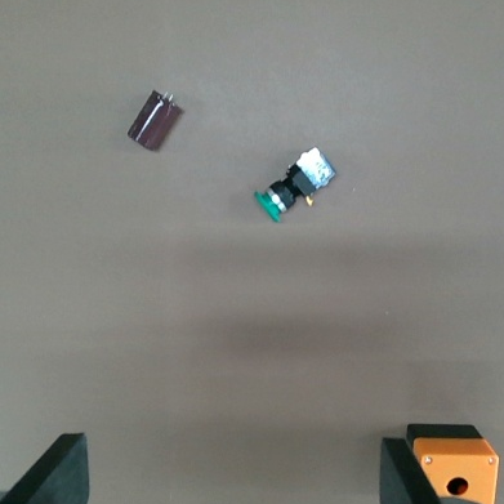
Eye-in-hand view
* **required lateral move for the green-capped button at 294,187:** right
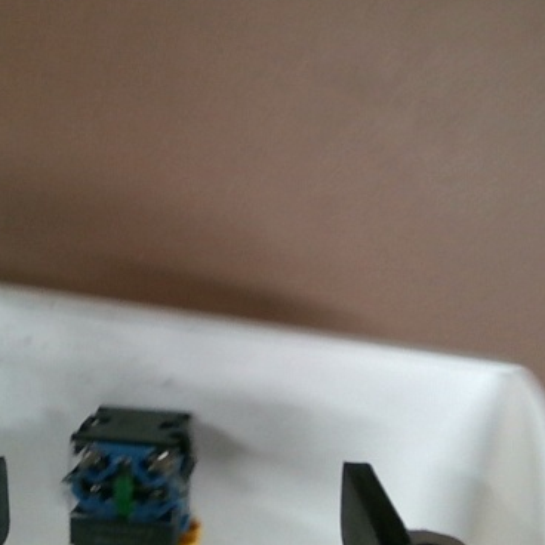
* **required lateral move for the red button at 132,485:** left
